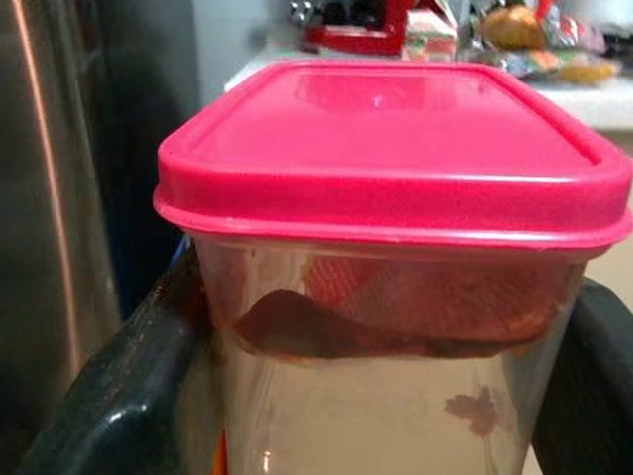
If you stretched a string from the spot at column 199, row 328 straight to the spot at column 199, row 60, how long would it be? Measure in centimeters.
roughly 107.9 cm
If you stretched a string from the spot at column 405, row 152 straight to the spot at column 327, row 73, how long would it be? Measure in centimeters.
roughly 6.7 cm
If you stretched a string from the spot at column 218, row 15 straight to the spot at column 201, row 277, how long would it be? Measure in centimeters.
roughly 105.8 cm
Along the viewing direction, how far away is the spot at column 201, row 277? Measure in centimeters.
Its depth is about 8.0 cm.
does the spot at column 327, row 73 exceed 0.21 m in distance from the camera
no
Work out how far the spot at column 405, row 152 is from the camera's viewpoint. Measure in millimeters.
The camera is 63 mm from the spot at column 405, row 152.
